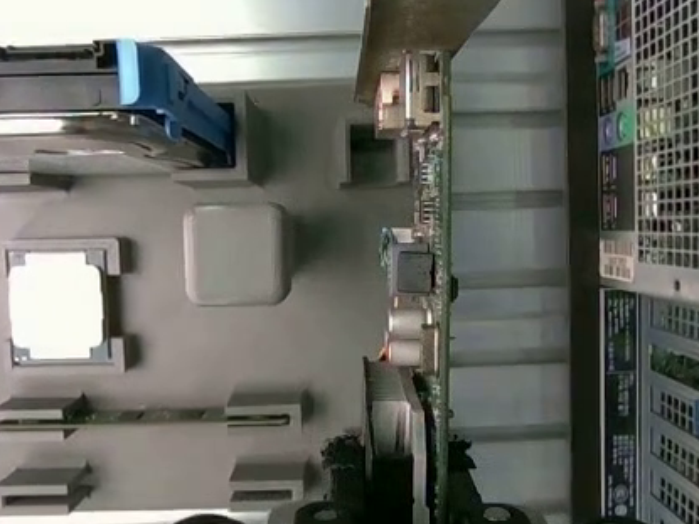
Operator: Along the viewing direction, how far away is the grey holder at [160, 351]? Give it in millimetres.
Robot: Approximately 327 millimetres.
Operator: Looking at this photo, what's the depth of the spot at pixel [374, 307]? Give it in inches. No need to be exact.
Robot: It's 13 inches away.
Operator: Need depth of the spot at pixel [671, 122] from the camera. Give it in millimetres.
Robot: Around 244 millimetres.
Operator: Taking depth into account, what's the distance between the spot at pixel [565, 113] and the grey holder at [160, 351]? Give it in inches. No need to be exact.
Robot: Close to 9 inches.
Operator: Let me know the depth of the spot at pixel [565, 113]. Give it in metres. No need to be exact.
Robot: It's about 0.31 metres away.
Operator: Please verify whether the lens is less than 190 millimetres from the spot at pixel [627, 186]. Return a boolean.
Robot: False
